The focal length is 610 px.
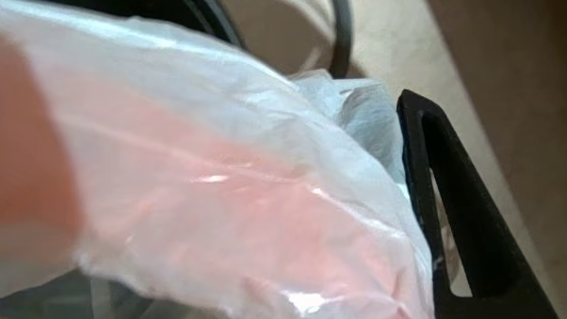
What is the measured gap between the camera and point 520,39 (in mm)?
976

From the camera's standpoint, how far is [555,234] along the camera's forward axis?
40.46 inches

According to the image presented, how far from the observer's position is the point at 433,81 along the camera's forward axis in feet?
2.846

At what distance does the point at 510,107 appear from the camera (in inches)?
37.91

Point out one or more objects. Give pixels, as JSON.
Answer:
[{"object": "new bag", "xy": [186, 170]}]

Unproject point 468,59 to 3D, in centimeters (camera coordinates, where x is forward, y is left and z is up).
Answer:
(91.0, -28.1, 15.2)

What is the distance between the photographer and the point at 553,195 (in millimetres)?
1026

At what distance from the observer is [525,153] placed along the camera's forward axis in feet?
3.229

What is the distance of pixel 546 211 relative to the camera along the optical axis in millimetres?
1015

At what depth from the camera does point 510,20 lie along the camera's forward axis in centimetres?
96.4
